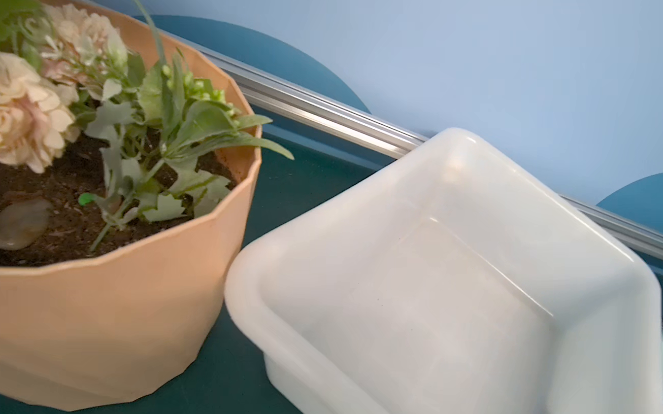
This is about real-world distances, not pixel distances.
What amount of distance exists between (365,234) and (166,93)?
0.640ft

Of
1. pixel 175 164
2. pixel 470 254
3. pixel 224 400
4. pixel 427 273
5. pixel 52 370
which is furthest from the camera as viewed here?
pixel 470 254

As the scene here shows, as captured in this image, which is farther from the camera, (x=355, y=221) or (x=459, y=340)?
(x=459, y=340)

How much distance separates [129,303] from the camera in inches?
6.35

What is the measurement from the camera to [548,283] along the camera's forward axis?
40.3cm

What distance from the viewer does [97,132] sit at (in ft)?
0.549

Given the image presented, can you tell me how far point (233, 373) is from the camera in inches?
11.18

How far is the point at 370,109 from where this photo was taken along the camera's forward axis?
0.508m

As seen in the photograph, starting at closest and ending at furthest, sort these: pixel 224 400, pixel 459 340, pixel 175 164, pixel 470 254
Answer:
pixel 175 164, pixel 224 400, pixel 459 340, pixel 470 254

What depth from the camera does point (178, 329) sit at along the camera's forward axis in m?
0.214

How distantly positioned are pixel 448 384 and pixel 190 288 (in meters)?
0.257

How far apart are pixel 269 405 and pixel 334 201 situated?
164 millimetres

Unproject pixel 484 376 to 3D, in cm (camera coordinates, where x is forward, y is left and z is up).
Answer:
(32.4, -16.3, -16.9)

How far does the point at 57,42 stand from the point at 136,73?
0.038 meters

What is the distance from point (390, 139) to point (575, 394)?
35.7 centimetres

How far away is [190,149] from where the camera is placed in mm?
192

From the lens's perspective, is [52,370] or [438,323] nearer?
[52,370]

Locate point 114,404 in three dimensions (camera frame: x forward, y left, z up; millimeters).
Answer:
(255, 155, -134)

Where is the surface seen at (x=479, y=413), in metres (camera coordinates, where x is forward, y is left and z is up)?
(0.295, -0.145, -0.190)

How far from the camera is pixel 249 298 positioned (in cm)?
19.6

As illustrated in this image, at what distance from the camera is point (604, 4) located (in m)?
0.381

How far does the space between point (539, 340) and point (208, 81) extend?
42.2 cm
